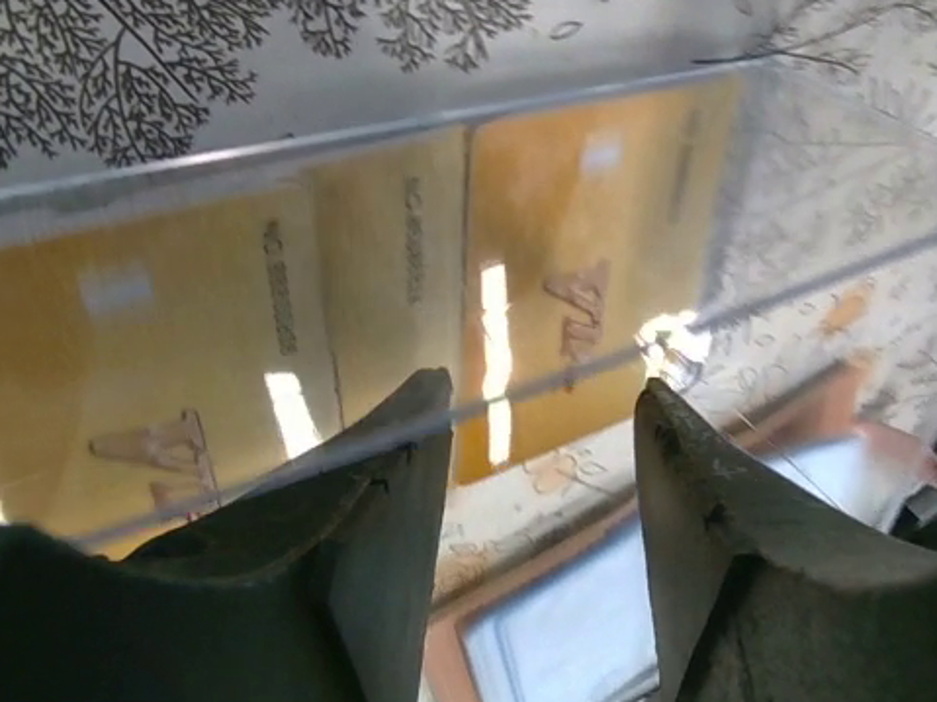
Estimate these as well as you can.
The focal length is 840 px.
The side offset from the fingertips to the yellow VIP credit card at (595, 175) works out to 1cm to the right.
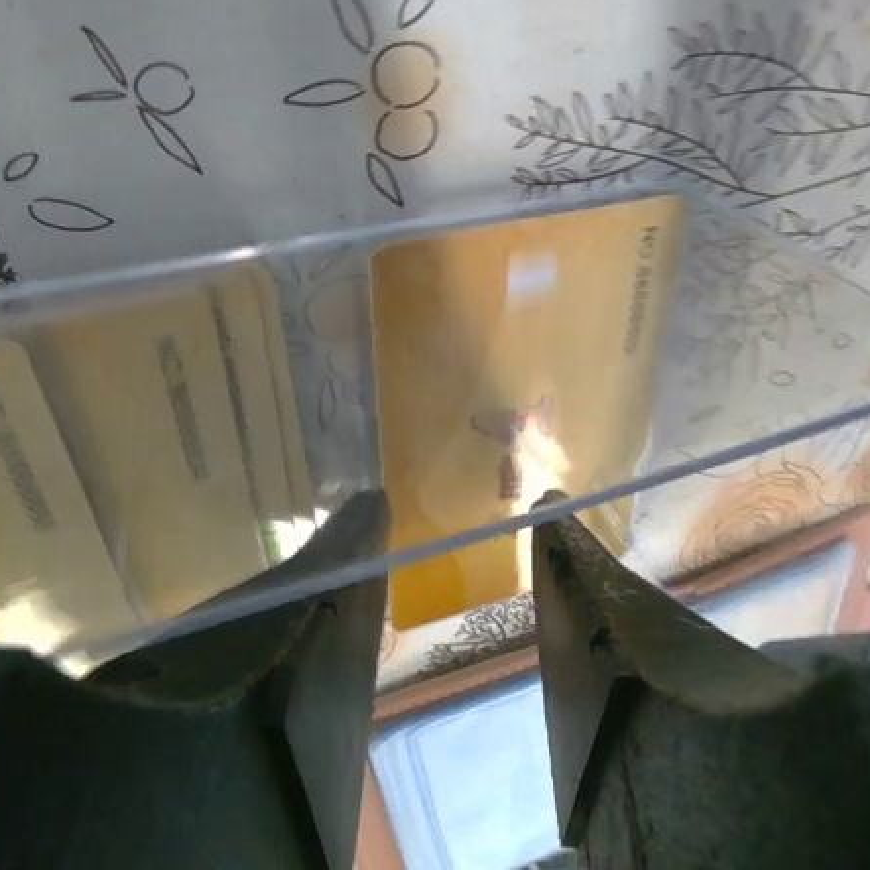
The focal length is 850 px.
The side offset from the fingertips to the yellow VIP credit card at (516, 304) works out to 1cm to the right.
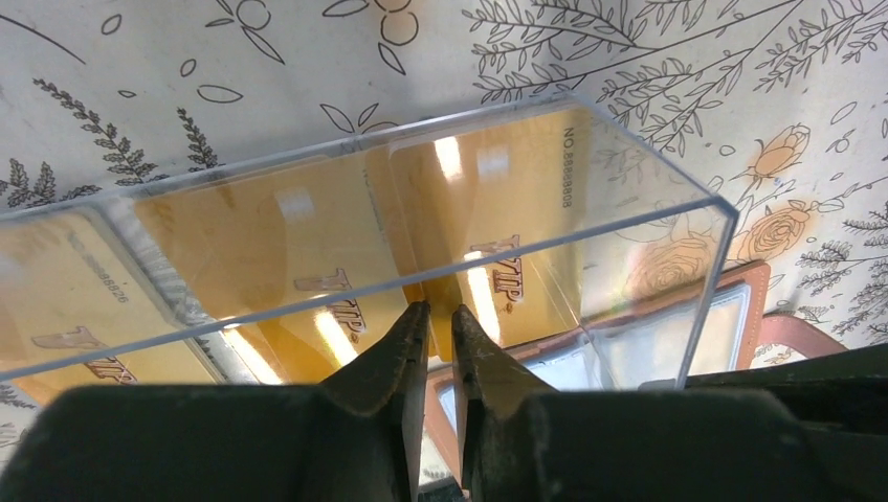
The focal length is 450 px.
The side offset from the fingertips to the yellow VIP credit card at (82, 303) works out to 10cm to the left.
